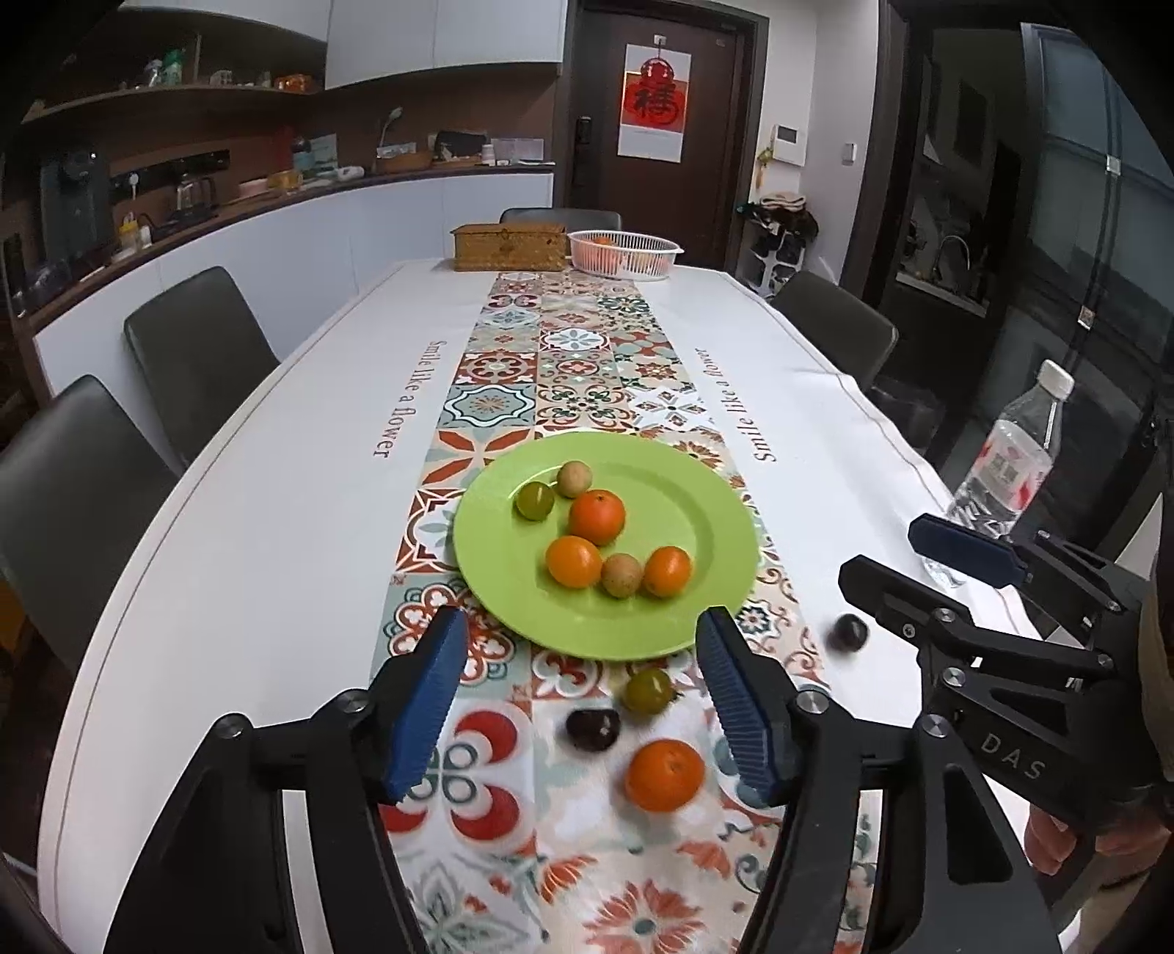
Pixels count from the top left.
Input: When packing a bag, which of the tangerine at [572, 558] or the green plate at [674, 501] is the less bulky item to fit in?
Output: the tangerine
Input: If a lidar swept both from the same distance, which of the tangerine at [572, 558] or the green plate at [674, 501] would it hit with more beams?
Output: the green plate
